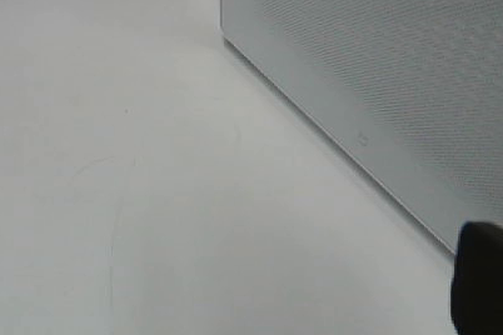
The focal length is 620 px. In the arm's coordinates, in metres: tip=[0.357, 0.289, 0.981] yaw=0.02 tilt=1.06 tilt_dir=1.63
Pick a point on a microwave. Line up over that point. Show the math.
Microwave: pixel (414, 54)
Going straight down, the gripper lands: below the image
Offset right in the image ~ 0.110 m
Offset up in the image ~ 0.209 m
Image right, in the arm's axes = (cos(yaw), sin(yaw)) = (cos(0.02), sin(0.02)) = (1.000, 0.020)
Image up, in the arm's axes = (-sin(yaw), cos(yaw)) = (-0.020, 1.000)
Move = offset right * image right + offset up * image up = 0.110 * (1.000, 0.020) + 0.209 * (-0.020, 1.000) = (0.106, 0.211) m
New position = tip + move = (0.357, 0.289) + (0.106, 0.211) = (0.463, 0.500) m
Distance to move = sqrt(0.106**2 + 0.211**2) = 0.236 m
Already lined up (within 0.02 m)? 0.236 >= 0.02, so no
